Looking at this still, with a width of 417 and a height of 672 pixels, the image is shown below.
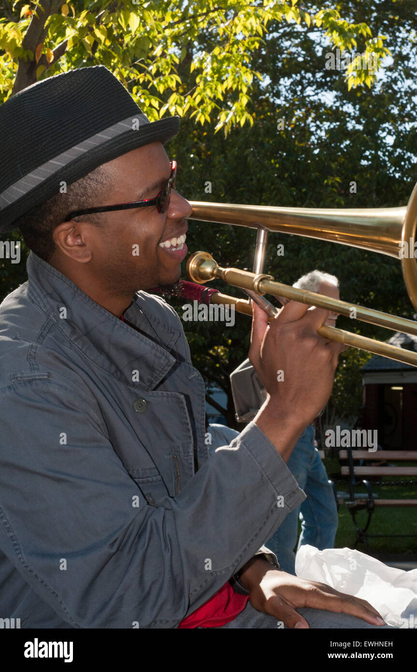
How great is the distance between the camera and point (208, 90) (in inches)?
231

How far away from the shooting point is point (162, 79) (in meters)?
5.78

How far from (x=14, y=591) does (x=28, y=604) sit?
0.04 meters

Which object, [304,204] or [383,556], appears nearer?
[383,556]

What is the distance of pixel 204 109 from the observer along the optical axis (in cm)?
600

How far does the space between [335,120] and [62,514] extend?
483 inches

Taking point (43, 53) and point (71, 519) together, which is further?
point (43, 53)

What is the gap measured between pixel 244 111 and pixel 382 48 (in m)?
1.62

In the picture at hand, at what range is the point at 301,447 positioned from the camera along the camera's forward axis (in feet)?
12.9

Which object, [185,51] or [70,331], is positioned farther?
[185,51]

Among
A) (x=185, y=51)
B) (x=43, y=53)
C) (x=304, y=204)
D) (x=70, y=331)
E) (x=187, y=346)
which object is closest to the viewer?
(x=70, y=331)

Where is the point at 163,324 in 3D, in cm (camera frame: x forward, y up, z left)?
(205, 3, 13)

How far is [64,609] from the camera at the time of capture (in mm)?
1280

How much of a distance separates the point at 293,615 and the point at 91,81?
137 cm

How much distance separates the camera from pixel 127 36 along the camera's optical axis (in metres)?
5.03

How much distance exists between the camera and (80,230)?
1.82 m

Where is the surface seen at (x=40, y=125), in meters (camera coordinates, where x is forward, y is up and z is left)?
(1.65, 0.50, 0.40)

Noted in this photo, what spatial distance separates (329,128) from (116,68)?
309 inches

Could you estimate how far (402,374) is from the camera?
21.3 m

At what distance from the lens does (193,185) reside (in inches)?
378

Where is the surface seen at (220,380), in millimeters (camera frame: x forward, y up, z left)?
(15328, -977, -267)

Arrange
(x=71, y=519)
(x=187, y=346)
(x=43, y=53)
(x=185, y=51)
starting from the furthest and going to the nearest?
(x=185, y=51), (x=43, y=53), (x=187, y=346), (x=71, y=519)

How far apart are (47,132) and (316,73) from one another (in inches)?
533
